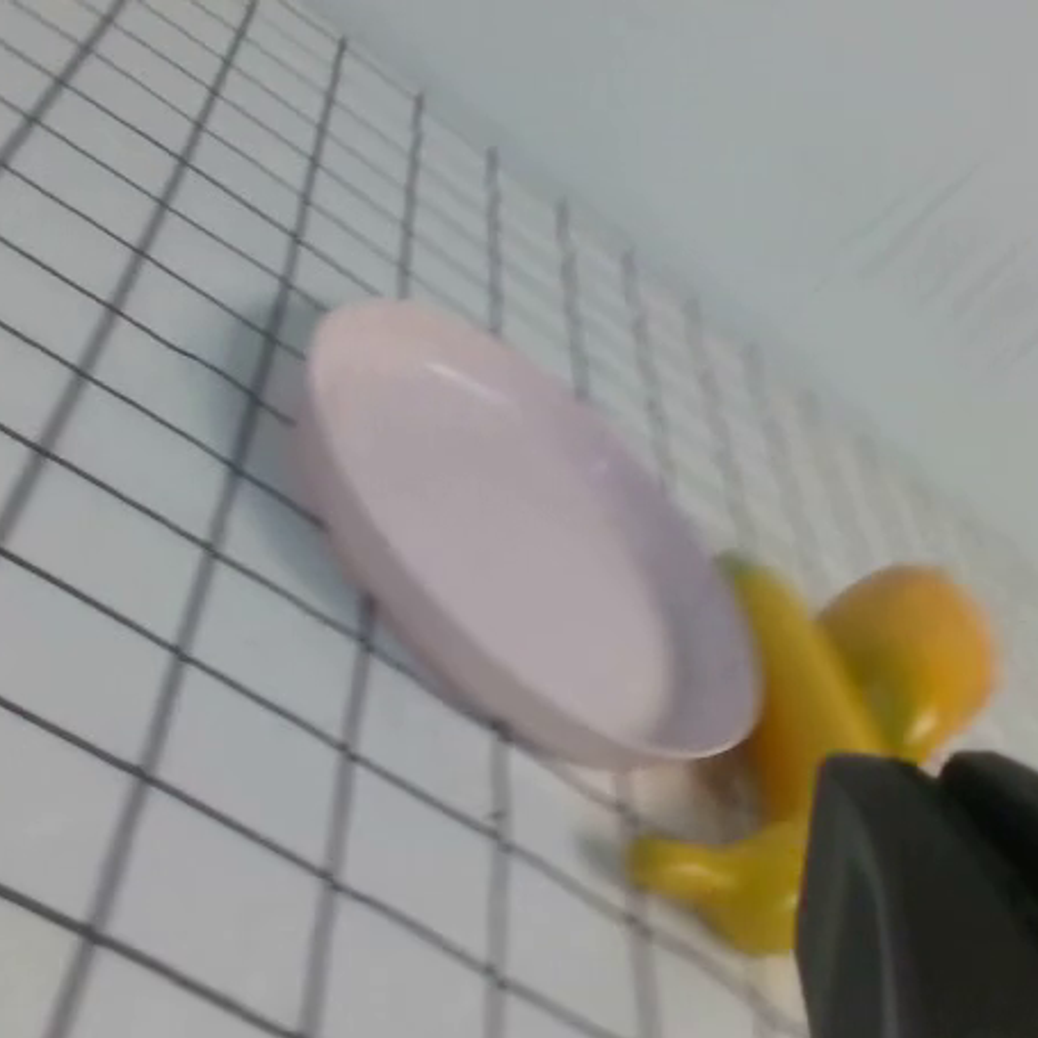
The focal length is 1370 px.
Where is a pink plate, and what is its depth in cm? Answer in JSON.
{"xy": [530, 560], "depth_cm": 45.3}
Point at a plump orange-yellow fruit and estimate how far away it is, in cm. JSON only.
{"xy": [911, 637], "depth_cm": 48.9}
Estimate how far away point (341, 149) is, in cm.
60.5
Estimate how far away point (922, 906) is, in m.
0.085
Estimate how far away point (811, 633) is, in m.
0.477
